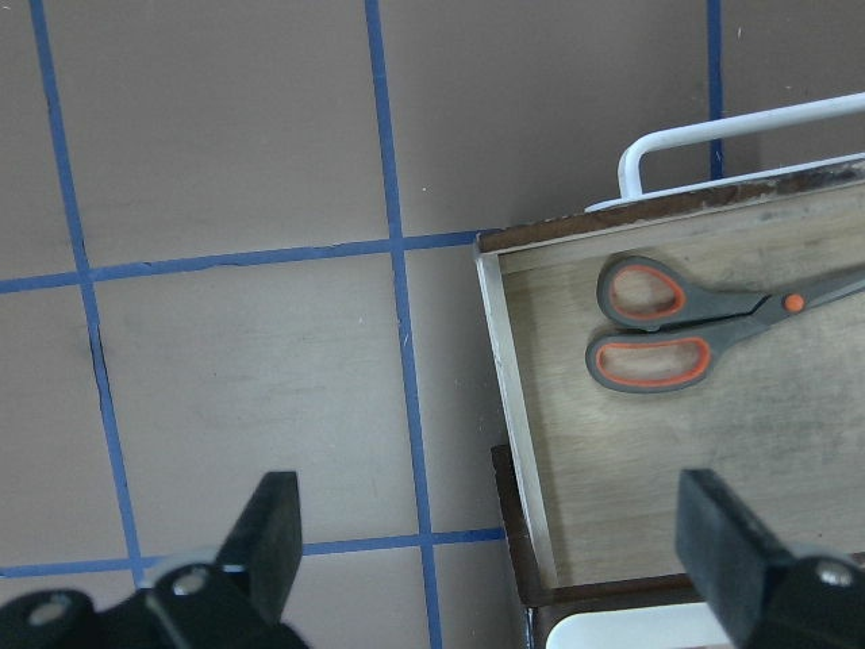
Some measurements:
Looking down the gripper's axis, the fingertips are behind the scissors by 20 centimetres.
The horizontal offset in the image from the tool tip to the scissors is 12 centimetres to the right.
